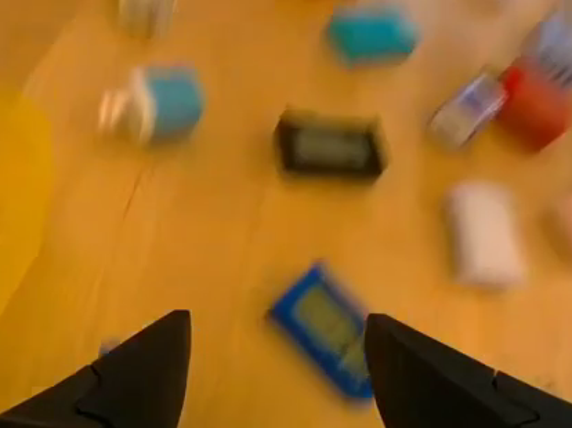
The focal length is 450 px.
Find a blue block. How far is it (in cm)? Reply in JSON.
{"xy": [325, 329], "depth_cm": 21.1}
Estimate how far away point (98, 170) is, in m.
0.23
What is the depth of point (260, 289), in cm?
22.3
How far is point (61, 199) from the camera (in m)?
0.21
